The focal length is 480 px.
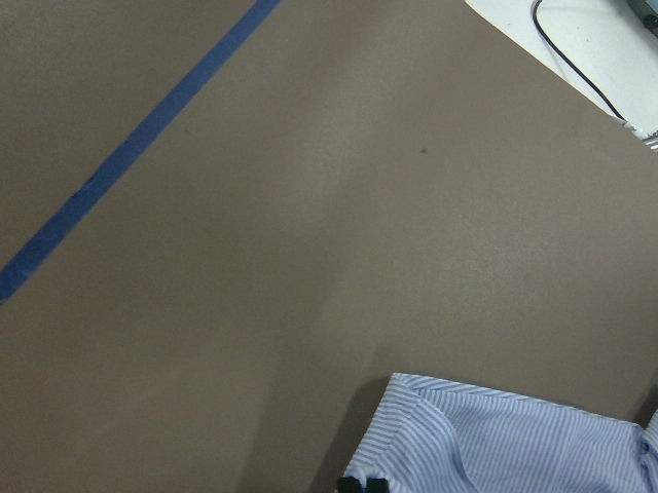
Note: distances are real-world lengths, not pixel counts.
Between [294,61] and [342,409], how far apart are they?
18.5 cm

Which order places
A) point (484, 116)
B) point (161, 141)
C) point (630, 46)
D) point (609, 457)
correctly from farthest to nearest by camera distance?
point (630, 46), point (484, 116), point (609, 457), point (161, 141)

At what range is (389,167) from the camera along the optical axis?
0.264m

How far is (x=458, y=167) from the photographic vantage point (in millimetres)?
278

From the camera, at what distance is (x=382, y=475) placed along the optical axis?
7.83 inches

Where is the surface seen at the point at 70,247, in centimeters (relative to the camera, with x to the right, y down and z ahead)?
(-11.1, -0.1, 20.5)

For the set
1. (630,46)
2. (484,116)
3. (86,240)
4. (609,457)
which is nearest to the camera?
(86,240)

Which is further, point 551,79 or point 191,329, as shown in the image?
point 551,79

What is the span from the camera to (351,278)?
0.240m

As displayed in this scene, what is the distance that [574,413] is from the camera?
0.254 meters

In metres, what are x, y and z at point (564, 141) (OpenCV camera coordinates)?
(0.152, -0.070, 0.309)

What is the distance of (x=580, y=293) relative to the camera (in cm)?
28.0

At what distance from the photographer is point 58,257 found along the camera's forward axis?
203 mm

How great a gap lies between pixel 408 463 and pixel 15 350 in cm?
16.6

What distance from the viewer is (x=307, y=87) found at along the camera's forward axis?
26.2 cm

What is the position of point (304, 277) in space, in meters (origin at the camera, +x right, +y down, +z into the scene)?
(-0.012, 0.014, 0.233)

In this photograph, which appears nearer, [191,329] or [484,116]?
[191,329]

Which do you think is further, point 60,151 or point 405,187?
point 405,187

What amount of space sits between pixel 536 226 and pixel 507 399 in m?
0.103

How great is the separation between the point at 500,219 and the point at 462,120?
0.064 m

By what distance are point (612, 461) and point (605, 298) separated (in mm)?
91

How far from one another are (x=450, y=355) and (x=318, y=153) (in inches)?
4.95

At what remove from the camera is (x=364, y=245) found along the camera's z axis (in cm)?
24.7
